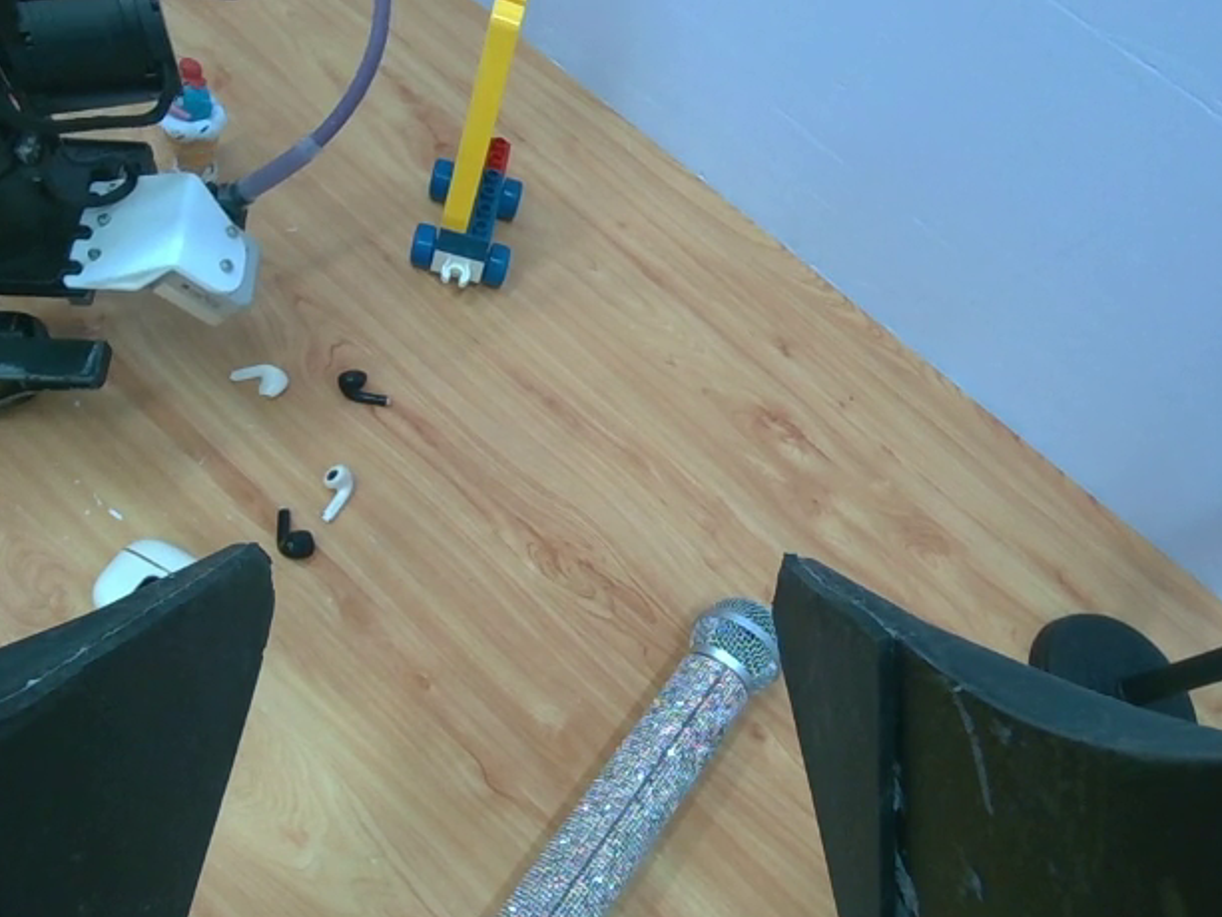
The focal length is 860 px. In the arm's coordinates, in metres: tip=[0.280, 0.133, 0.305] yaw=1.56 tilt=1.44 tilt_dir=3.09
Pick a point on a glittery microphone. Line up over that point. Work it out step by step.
Glittery microphone: at (577, 880)
Spot straight below the gripper: (366, 834)
Error right in the picture ≈ 0.090 m
Error up in the picture ≈ -0.020 m
Picture right, in the arm's axes = (cos(yaw), sin(yaw)) = (cos(1.56), sin(1.56)) = (0.011, 1.000)
Picture up, in the arm's axes = (-sin(yaw), cos(yaw)) = (-1.000, 0.011)
Move = error right × picture right + error up × picture up = 0.090 × (0.011, 1.000) + (-0.020) × (-1.000, 0.011) = (0.021, 0.090) m
Target = tip + move = (0.280, 0.133) + (0.021, 0.090) = (0.301, 0.223) m
Distance to move = √(0.021² + 0.090²) = 0.092 m
Lined up before the move (within 0.02 m)? 0.092 ≥ 0.02, so no
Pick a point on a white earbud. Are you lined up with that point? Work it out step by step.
White earbud: at (335, 481)
Spot straight below the gripper: (366, 834)
Error right in the picture ≈ -0.037 m
Error up in the picture ≈ 0.176 m
Picture right, in the arm's axes = (cos(yaw), sin(yaw)) = (cos(1.56), sin(1.56)) = (0.011, 1.000)
Picture up, in the arm's axes = (-sin(yaw), cos(yaw)) = (-1.000, 0.011)
Move = error right × picture right + error up × picture up = -0.037 × (0.011, 1.000) + 0.176 × (-1.000, 0.011) = (-0.176, -0.035) m
Target = tip + move = (0.280, 0.133) + (-0.176, -0.035) = (0.104, 0.098) m
Distance to move = √((-0.176)² + (-0.035)²) = 0.179 m
Lined up (within 0.02 m)? 0.179 ≥ 0.02, so no
